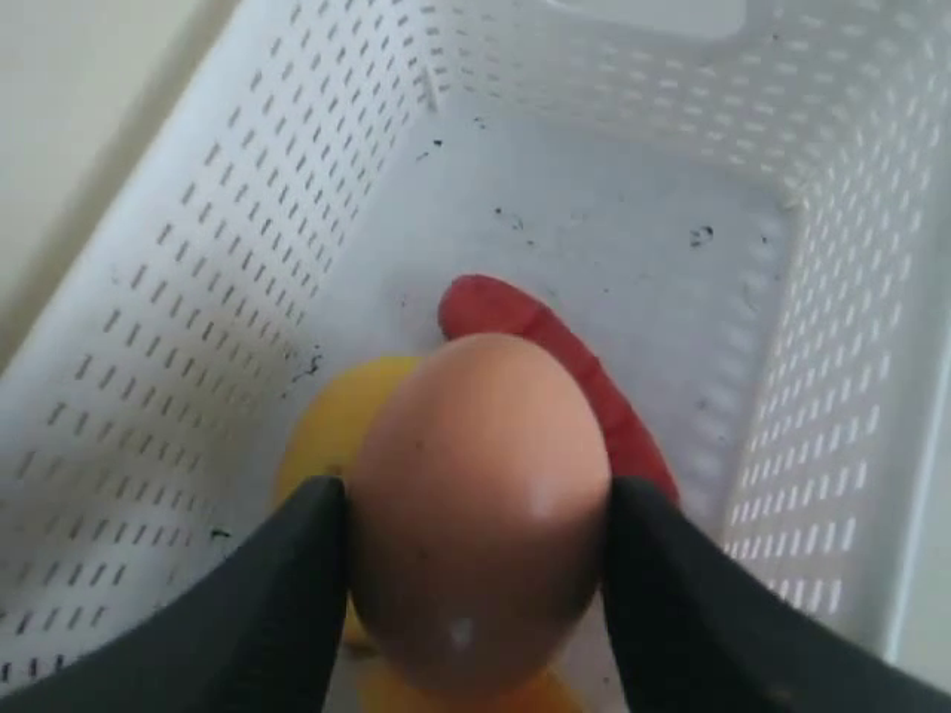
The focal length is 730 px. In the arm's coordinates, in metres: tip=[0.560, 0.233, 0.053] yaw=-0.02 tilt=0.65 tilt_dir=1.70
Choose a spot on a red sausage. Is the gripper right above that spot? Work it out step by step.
Red sausage: at (480, 303)
Going straight down, the gripper lands at: (481, 532)
Offset right in the picture ≈ -0.006 m
Offset up in the picture ≈ 0.060 m
Picture right, in the arm's axes = (cos(yaw), sin(yaw)) = (cos(-0.02), sin(-0.02)) = (1.000, -0.020)
Picture up, in the arm's axes = (-sin(yaw), cos(yaw)) = (0.020, 1.000)
Move = offset right × picture right + offset up × picture up = -0.006 × (1.000, -0.020) + 0.060 × (0.020, 1.000) = (-0.005, 0.060) m
New position = tip + move = (0.560, 0.233) + (-0.005, 0.060) = (0.555, 0.293) m
Distance to move = √((-0.005)² + 0.060²) = 0.060 m
Lined up (within 0.02 m)? 0.060 ≥ 0.02, so no
